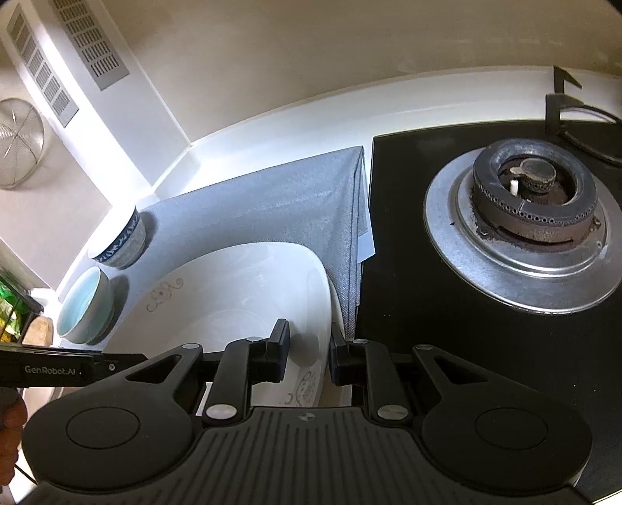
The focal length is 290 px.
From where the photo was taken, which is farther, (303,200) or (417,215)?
(303,200)

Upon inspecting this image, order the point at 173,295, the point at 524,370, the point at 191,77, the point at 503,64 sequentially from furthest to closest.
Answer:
the point at 191,77, the point at 503,64, the point at 173,295, the point at 524,370

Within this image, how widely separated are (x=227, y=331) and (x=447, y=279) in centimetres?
15.7

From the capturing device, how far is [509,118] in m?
0.29

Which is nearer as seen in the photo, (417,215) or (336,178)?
(417,215)

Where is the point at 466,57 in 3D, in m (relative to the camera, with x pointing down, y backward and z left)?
(-0.285, -0.291, -0.215)

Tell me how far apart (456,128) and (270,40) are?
28.7 centimetres

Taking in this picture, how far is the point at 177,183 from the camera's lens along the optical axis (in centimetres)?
46.1

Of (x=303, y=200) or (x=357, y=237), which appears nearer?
(x=357, y=237)

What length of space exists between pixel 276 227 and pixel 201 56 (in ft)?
1.07

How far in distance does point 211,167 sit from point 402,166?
1.210 ft

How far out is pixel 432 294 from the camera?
0.612 ft

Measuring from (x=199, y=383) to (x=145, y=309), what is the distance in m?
0.15

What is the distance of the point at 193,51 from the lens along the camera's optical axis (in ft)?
1.12

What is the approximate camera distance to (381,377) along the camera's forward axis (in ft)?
0.23

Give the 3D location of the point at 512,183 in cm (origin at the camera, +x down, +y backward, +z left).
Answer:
(-5.9, -18.1, -15.5)

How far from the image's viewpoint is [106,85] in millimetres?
305

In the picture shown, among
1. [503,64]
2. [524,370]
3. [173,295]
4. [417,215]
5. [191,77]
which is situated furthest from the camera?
[191,77]

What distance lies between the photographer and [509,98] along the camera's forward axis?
0.30 m

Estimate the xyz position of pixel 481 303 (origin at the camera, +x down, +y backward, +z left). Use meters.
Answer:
(0.029, -0.167, -0.111)

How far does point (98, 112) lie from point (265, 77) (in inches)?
10.67

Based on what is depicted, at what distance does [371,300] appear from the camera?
20.1cm

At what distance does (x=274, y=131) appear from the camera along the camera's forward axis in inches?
17.40
